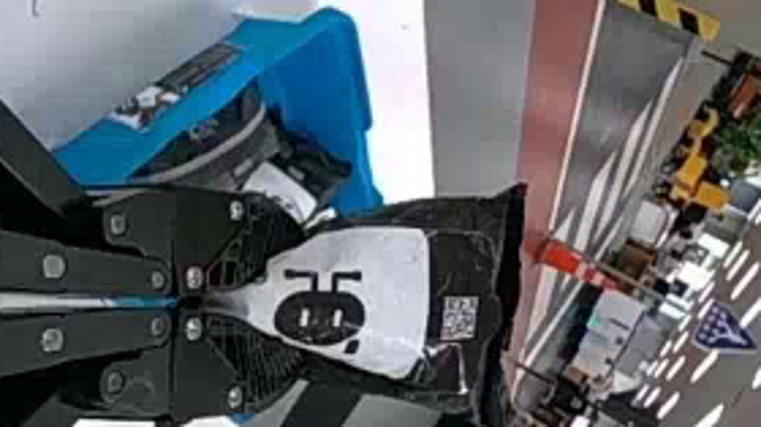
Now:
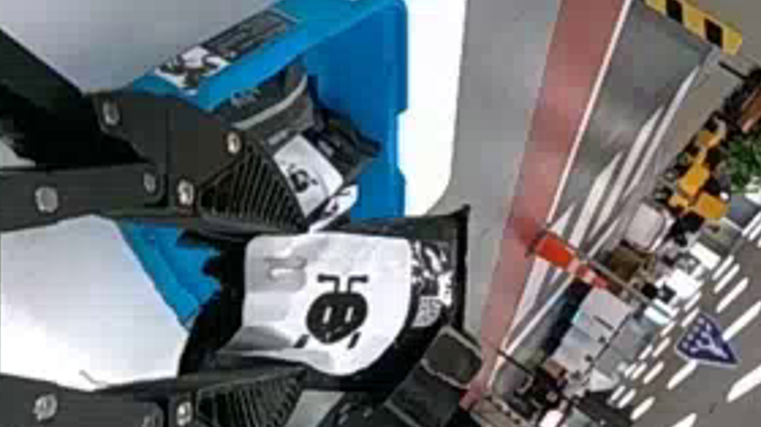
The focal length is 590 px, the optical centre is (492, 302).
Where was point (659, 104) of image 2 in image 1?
[647, 100]
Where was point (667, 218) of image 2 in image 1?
[669, 212]
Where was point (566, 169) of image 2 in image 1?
[562, 175]
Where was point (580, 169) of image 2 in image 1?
[576, 173]
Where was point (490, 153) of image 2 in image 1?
[483, 168]
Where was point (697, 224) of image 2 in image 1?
[700, 214]
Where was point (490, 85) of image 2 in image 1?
[475, 101]
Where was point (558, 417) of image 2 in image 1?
[585, 423]
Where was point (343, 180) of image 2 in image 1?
[317, 204]
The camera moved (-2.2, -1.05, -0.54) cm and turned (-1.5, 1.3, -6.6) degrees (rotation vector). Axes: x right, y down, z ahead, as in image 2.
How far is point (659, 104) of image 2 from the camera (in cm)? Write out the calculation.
In image 1: (647, 100)
Lens distortion: small
Corrected for the turn = (647, 100) rotated by (1.5, -1.3, 6.6) degrees = (657, 102)
Parallax in x = 657 - 659 = -2 px, too small to triangulate
Depth by eye: about 595.0 cm
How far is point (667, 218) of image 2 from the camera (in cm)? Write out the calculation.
In image 1: (669, 212)
Lens distortion: small
Corrected for the turn = (669, 212) rotated by (1.5, -1.3, 6.6) degrees = (665, 217)
Parallax in x = 665 - 667 = -2 px, too small to triangulate
Depth by eye: about 978.7 cm
